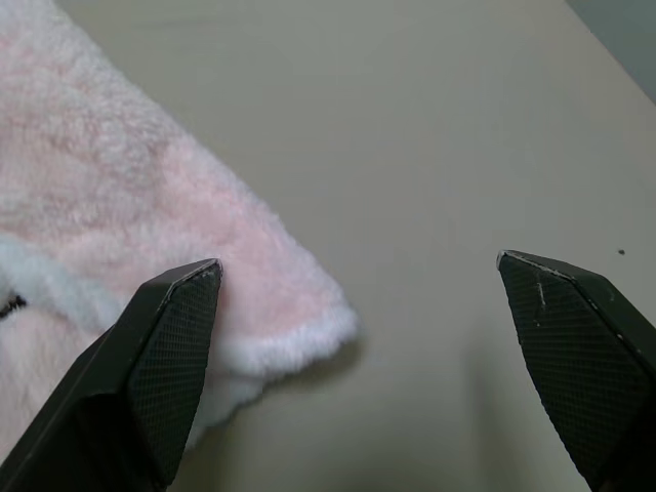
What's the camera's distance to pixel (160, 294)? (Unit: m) about 0.073m
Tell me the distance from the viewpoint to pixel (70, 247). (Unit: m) about 0.093m
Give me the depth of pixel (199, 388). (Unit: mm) about 84mm
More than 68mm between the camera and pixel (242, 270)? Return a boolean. true
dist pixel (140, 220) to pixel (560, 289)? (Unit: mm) about 98mm
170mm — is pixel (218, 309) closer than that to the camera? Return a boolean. true
